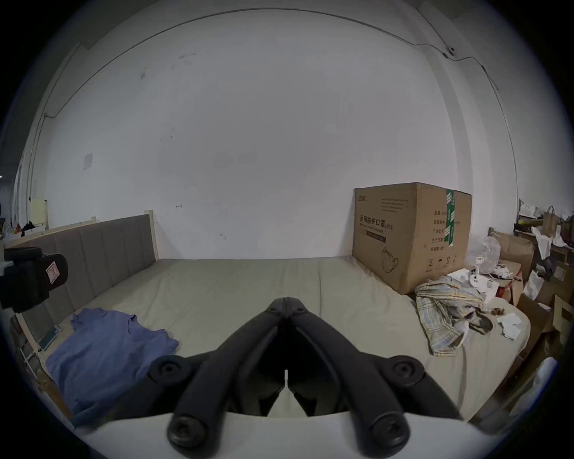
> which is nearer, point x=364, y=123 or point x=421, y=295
point x=421, y=295
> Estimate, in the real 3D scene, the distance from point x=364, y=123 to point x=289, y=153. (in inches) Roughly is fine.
25
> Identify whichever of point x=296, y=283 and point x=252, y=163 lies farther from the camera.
point x=252, y=163
